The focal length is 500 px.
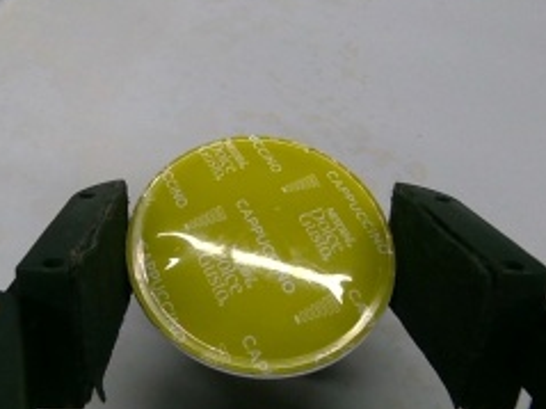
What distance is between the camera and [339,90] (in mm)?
182

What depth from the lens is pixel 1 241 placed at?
0.131 m

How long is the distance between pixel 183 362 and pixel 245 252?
0.050m

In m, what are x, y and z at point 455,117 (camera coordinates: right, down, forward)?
(0.063, -0.031, 0.182)

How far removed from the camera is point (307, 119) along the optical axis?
172 millimetres

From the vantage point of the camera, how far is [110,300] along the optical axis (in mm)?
80

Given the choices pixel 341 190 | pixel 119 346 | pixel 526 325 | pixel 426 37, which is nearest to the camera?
pixel 526 325

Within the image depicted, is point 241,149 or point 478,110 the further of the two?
point 478,110

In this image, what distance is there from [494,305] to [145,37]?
0.524 feet

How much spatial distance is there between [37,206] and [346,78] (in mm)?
117

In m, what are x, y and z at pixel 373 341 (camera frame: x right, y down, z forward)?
(0.025, 0.035, 0.131)

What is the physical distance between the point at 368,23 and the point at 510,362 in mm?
164

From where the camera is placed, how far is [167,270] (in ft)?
0.275

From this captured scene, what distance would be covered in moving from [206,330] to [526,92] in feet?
0.547

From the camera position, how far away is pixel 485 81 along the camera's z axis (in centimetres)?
19.5

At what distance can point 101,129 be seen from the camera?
158 mm

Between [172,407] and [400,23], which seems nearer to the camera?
[172,407]

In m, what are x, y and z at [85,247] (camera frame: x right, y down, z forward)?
(-0.028, 0.006, 0.071)

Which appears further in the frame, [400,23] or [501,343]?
[400,23]

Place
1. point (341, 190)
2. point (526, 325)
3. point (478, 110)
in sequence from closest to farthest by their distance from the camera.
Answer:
point (526, 325) < point (341, 190) < point (478, 110)

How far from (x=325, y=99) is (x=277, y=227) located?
0.329 ft

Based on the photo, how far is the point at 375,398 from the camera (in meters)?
0.123

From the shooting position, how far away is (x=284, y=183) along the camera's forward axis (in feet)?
0.310
